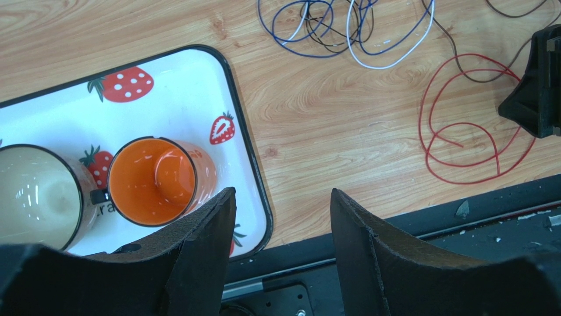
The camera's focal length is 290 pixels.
To push the cream cup seen at (36, 198) closer to the orange cup seen at (153, 181), which way in the camera image should the gripper shove it, left or right? Answer in JSON.
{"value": "right"}
In the camera image, the orange cup seen at (153, 181) is present on which side of the cream cup seen at (36, 198): right or left? Answer in JSON.
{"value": "right"}
Viewed in portrait after a clockwise quarter-turn, does the tray seen at (177, 98) lie toward the bottom or top? Answer in JSON.
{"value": "top"}
